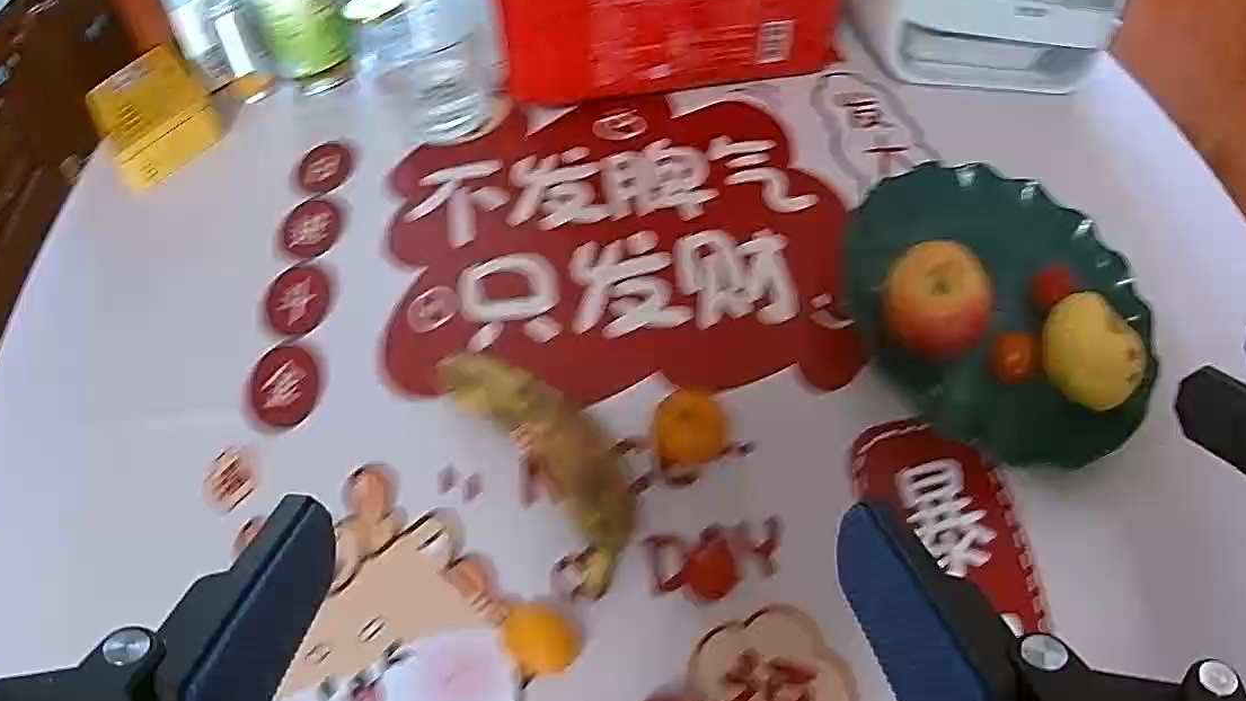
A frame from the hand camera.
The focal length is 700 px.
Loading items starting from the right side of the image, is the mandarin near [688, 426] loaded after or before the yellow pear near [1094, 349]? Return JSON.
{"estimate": "after"}
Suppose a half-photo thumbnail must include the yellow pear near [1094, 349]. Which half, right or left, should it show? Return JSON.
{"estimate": "right"}
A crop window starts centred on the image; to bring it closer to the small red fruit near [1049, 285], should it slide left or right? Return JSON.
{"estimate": "right"}
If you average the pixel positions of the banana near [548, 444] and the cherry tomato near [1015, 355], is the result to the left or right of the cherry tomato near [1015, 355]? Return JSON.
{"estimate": "left"}
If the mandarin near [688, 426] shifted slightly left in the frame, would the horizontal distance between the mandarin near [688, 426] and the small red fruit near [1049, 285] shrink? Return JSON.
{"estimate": "no"}
